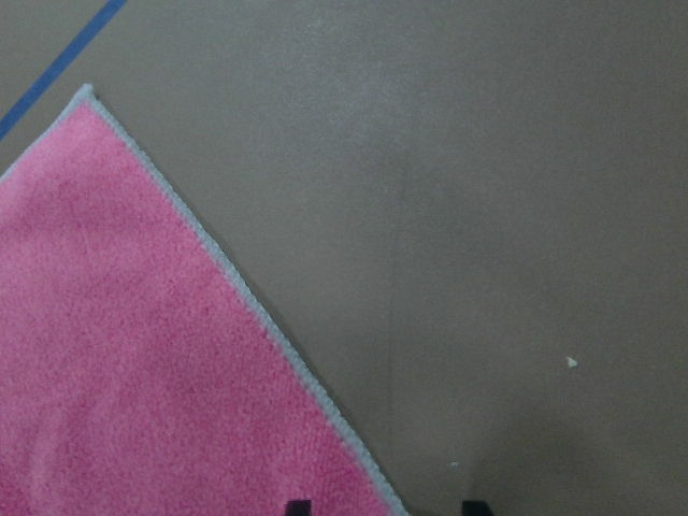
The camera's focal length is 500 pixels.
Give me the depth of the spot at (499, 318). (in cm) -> 16.8 cm
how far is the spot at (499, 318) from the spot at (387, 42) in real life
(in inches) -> 4.7 in
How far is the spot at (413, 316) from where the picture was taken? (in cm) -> 17.6 cm
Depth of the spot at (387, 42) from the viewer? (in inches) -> 8.0 in
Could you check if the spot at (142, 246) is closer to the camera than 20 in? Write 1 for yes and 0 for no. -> 1
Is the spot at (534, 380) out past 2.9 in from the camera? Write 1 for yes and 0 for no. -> 1
